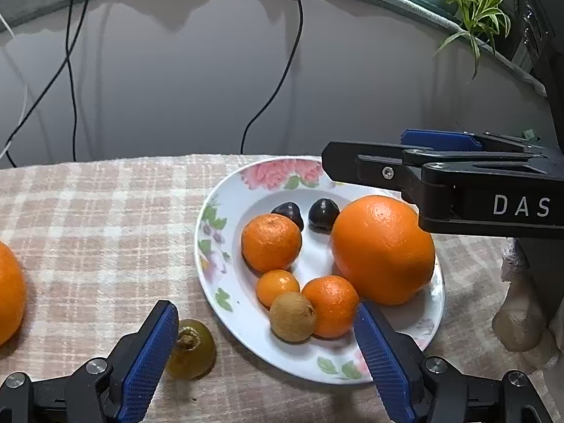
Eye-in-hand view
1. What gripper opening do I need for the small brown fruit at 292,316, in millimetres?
roughly 24mm
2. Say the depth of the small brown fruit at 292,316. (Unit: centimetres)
roughly 14.7cm
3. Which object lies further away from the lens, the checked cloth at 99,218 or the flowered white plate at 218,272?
the checked cloth
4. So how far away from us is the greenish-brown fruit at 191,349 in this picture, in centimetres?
roughly 14.0cm
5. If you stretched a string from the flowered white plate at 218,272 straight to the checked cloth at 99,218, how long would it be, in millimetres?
roughly 113mm
